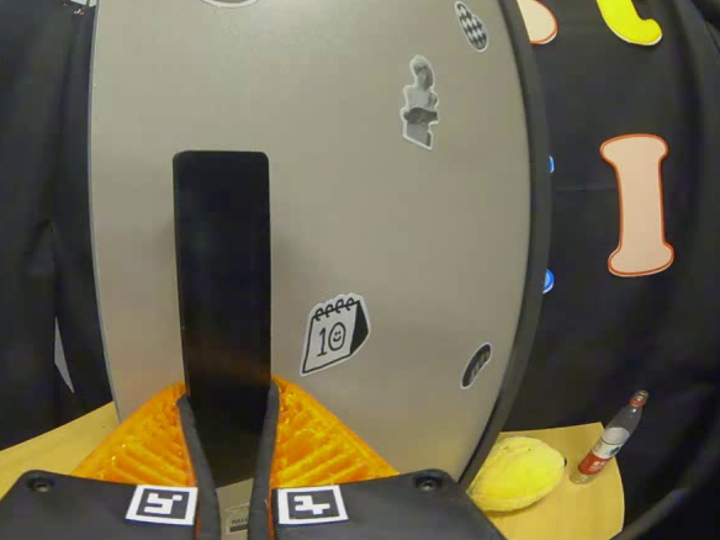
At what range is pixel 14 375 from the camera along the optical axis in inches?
24.19

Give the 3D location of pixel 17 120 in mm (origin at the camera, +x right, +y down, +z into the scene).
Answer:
(-685, -344, 551)

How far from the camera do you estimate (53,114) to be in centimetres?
62.4

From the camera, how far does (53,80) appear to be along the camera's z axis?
59.9 cm

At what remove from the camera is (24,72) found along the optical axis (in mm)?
529

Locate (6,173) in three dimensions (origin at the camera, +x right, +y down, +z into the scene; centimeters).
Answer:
(-69.3, -20.7, 55.6)

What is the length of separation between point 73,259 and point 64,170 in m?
0.234

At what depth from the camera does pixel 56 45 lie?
1.888 feet

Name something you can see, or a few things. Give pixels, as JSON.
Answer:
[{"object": "shoe cabinet door", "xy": [329, 167]}, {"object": "black vertical handle", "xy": [221, 276]}, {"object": "red cap", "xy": [640, 398]}]

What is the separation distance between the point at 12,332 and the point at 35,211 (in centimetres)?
31.2

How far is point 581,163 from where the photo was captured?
29.40 inches

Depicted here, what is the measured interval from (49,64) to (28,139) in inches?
8.54

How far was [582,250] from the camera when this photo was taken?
2.552 feet

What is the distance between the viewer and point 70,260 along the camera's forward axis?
28.24 inches
